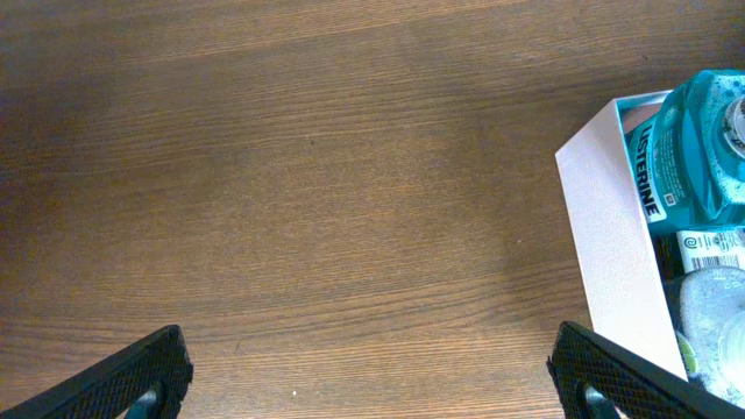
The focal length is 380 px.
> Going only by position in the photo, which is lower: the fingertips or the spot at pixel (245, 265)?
The fingertips are lower in the photo.
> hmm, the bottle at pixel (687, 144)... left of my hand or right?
To grasp the bottle at pixel (687, 144), the jaws have to slide right.
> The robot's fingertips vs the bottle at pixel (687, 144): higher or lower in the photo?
In the photo, the robot's fingertips appear lower than the bottle at pixel (687, 144).
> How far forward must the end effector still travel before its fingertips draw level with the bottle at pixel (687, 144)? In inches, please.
The bottle at pixel (687, 144) lies ahead of the gripper tips, along the gripper axis, by 4 inches.
